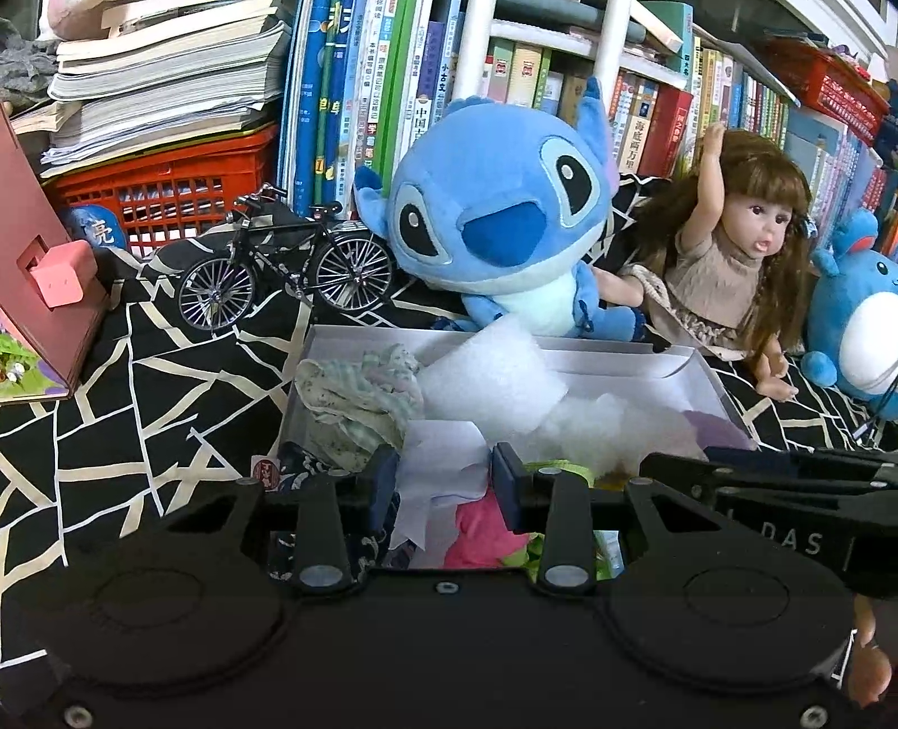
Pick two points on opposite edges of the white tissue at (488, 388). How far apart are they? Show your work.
True span: about 5.4 cm
Edges: (460, 346), (518, 433)
Span in pixels = sqrt((518 - 460)^2 + (433 - 346)^2) = 105 px
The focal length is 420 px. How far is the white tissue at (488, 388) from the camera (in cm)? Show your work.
Distance = focal length * true span / span in pixels = 420 * 5.4 / 105 = 21.6 cm
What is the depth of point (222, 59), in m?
0.20
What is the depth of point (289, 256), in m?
0.30
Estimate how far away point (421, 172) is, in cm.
22.8
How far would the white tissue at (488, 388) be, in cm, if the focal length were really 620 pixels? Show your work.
Distance = focal length * true span / span in pixels = 620 * 5.4 / 105 = 31.9 cm
